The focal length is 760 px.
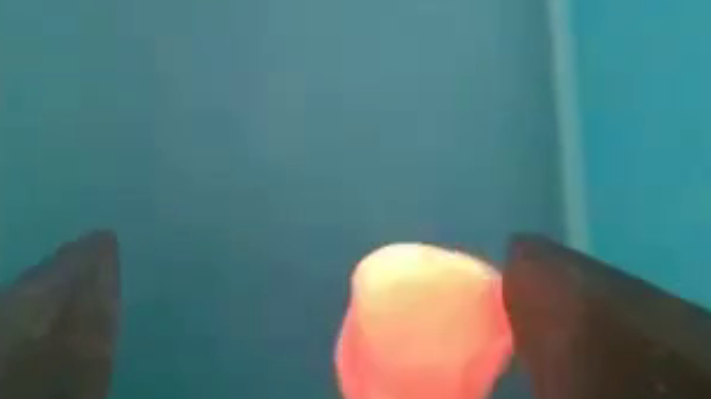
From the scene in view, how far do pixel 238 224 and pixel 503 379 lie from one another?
5.5 cm

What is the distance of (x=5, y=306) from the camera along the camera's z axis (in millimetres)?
74

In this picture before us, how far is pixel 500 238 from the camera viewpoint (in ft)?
0.476

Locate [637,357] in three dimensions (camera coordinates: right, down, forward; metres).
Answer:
(0.028, 0.016, 0.085)

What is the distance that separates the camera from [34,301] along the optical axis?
0.077 meters

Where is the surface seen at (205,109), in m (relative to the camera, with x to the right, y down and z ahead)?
(-0.029, -0.017, 0.142)

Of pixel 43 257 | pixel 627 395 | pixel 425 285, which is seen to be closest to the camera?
pixel 627 395

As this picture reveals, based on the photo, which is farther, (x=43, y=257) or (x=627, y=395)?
(x=43, y=257)

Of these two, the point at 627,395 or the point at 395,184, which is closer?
the point at 627,395

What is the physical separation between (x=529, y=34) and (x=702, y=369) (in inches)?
3.27

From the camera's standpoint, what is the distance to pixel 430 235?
0.473 ft

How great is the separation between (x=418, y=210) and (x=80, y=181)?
6.4cm

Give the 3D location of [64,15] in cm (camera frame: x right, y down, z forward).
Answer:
(-5.6, -3.6, 14.1)

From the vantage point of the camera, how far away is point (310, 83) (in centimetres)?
14.4

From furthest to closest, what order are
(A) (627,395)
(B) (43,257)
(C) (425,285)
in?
(B) (43,257) → (C) (425,285) → (A) (627,395)

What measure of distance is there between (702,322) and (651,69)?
49 millimetres

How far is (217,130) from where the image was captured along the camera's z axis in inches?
5.61

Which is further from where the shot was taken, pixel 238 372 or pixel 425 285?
pixel 238 372

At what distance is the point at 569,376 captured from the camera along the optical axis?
97 millimetres

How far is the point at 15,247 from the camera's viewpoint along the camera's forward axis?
0.457 feet

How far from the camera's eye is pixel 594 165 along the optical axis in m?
0.141

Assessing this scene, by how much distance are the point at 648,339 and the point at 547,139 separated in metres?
0.068

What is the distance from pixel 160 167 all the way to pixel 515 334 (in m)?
0.070
